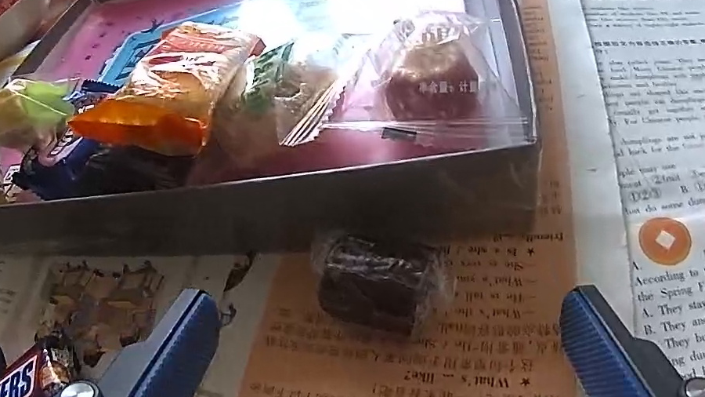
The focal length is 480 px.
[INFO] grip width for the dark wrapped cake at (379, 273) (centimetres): 3.3
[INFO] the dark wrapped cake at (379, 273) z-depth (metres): 0.121
